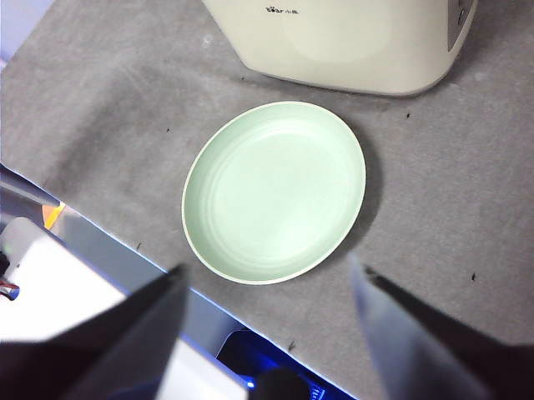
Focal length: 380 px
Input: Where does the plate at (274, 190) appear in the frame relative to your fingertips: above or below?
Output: above
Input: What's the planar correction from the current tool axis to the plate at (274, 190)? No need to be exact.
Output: 2 millimeters right, 61 millimeters down
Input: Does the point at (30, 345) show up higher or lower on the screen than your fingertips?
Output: lower
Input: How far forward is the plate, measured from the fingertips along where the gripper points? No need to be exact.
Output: 253 millimeters
